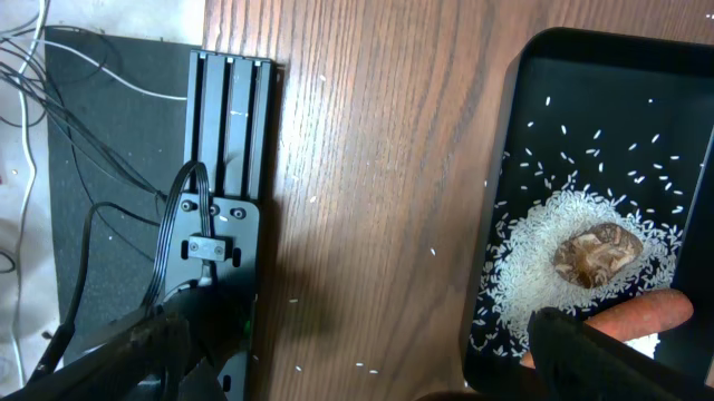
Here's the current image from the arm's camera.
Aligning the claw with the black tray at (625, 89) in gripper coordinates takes 202 mm right and 29 mm up.
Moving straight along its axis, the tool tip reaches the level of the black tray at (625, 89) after 212 mm.
